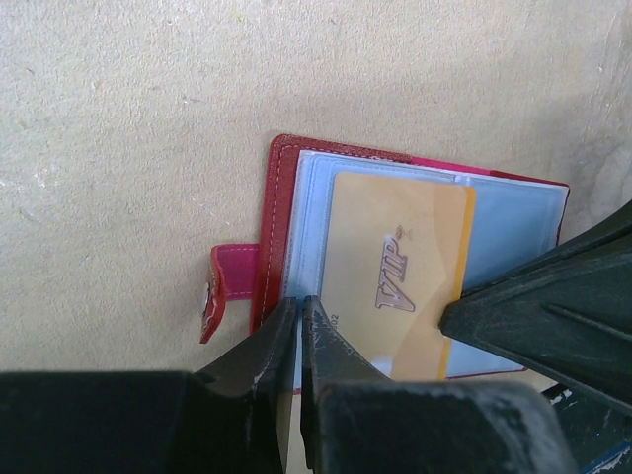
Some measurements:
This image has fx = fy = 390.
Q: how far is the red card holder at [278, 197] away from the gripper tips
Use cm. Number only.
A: 4
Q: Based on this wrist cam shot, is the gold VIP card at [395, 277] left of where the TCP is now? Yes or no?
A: No.
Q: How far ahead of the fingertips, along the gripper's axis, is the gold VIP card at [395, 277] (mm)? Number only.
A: 12
